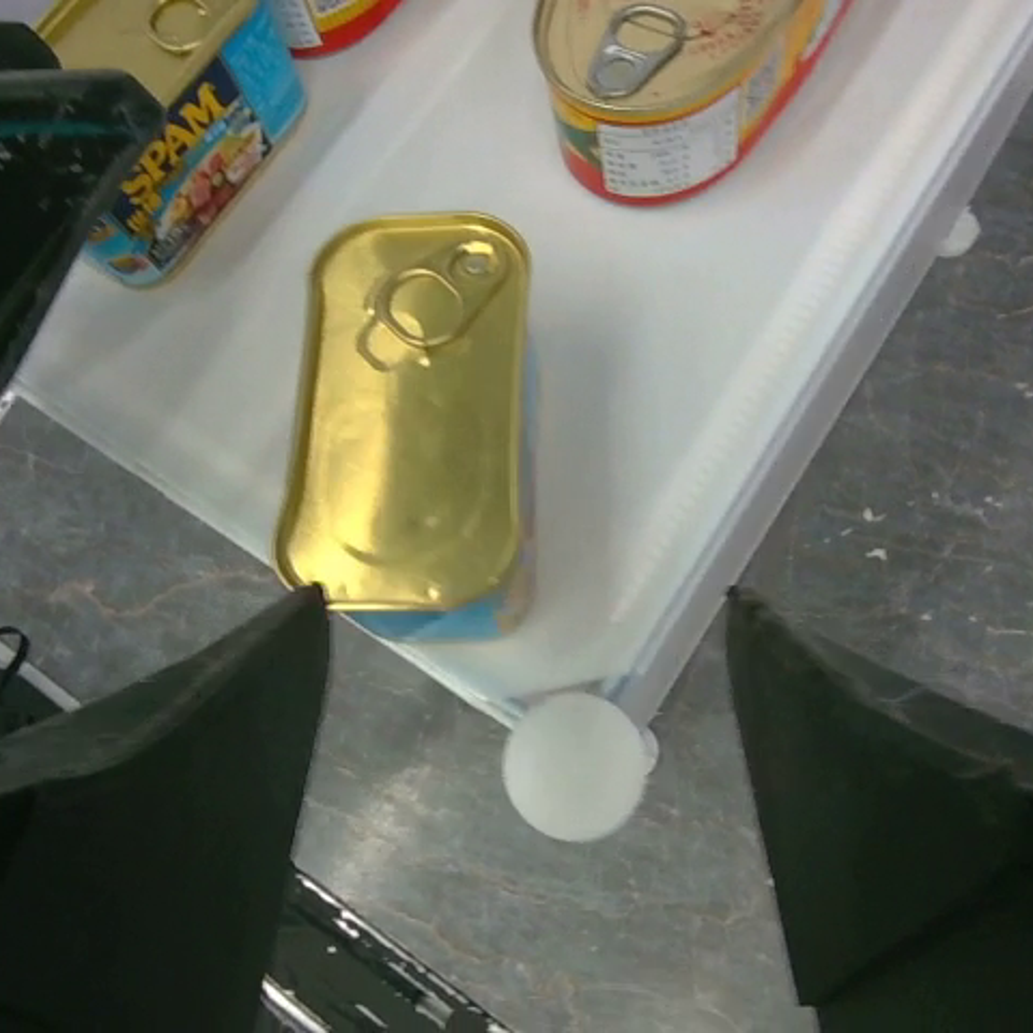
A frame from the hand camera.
> Camera distance of the tin near <409, 500>? (Unit: inches) Round it. Leave out the unit.
7
> From where this photo was taken, how far away is the round white knob near <575, 758>? (Unit: inches) Round it. Leave out the unit.
8
